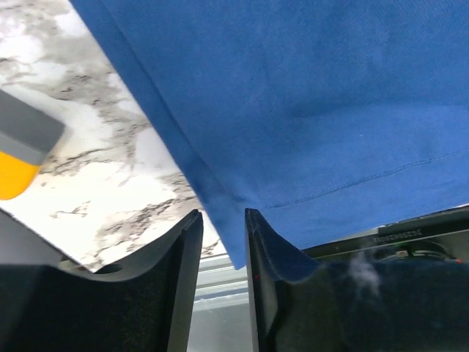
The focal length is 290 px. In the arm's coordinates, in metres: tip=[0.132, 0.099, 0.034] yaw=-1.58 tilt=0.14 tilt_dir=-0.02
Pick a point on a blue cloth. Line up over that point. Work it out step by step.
Blue cloth: pixel (315, 114)
Going straight down, the gripper lands at: (224, 189)
Error right in the image ≈ 0.043 m
Error up in the image ≈ 0.050 m
Image right, in the arm's axes = (cos(yaw), sin(yaw)) = (cos(-1.58), sin(-1.58)) = (-0.009, -1.000)
Image up, in the arm's axes = (-sin(yaw), cos(yaw)) = (1.000, -0.009)
Move = error right × image right + error up × image up = 0.043 × (-0.009, -1.000) + 0.050 × (1.000, -0.009) = (0.050, -0.043) m
Target = tip + move = (0.132, 0.099) + (0.050, -0.043) = (0.182, 0.056) m
Distance to move = √(0.050² + (-0.043)²) = 0.066 m
Lined up to begin with (within 0.02 m)? 0.066 ≥ 0.02, so no
